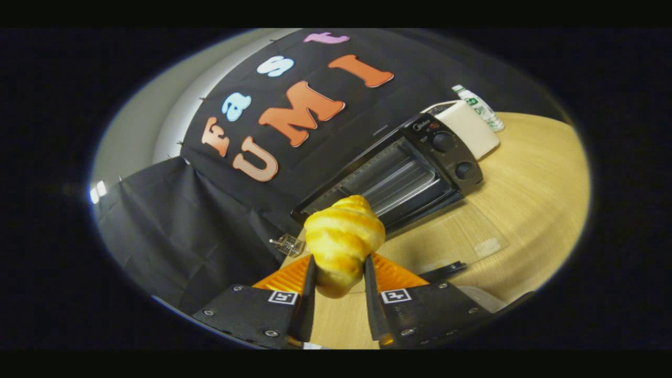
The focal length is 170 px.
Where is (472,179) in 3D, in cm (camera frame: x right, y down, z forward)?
(23.8, -3.4, 24.1)

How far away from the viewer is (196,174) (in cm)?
95.7

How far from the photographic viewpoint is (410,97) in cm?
63.3

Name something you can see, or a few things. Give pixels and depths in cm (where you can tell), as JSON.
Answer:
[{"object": "wooden table", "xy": [530, 199]}, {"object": "golden croissant", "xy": [342, 242], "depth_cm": 12.8}, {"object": "white box-shaped appliance", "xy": [472, 128], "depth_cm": 25.7}, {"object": "black toaster oven", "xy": [399, 168], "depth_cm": 41.4}, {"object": "plastic water bottle", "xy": [480, 107]}]

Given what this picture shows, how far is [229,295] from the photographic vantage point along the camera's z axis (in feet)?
0.193

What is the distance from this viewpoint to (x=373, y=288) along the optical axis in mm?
87

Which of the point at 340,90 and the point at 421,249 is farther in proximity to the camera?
the point at 340,90

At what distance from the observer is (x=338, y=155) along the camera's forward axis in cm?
85.3

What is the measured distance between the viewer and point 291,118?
76.6 centimetres

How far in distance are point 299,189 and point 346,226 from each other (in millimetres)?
901

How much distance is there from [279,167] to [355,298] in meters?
0.869

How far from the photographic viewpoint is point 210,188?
101.5 centimetres

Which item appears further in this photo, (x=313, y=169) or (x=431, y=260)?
(x=313, y=169)

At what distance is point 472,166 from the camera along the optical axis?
22.8cm

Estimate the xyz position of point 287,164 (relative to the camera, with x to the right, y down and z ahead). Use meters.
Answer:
(-0.291, -0.201, 0.914)

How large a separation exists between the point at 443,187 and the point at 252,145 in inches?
38.19

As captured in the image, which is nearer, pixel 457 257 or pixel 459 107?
pixel 457 257

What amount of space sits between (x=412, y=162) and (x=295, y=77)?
749mm
